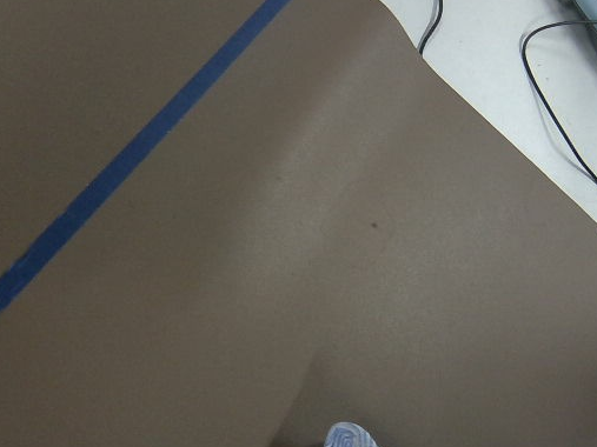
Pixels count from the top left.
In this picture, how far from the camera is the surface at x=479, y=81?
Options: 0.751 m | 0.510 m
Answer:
0.510 m
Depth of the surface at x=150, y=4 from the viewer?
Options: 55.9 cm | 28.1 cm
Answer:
28.1 cm
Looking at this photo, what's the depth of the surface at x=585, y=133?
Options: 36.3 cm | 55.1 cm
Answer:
55.1 cm
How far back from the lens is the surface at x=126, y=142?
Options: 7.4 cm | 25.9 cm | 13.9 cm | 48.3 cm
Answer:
25.9 cm
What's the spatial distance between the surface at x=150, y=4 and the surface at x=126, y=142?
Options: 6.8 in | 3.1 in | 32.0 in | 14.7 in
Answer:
3.1 in
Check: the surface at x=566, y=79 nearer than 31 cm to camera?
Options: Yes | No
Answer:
No
